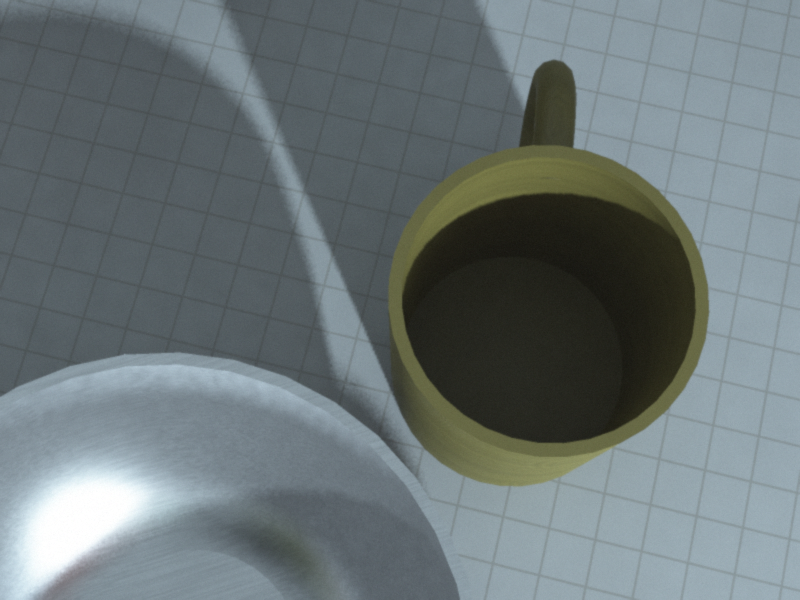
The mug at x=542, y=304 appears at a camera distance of three hundred forty-two millimetres.
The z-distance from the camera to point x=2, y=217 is three hundred fifty-two millimetres.
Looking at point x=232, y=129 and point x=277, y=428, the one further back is point x=232, y=129.
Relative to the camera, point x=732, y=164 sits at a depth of three hundred fifty-six millimetres.
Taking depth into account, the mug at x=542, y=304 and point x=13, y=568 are one hundred sixty-eight millimetres apart.
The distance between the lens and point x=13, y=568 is three hundred twelve millimetres.
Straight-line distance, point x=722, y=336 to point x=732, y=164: fifty-five millimetres.
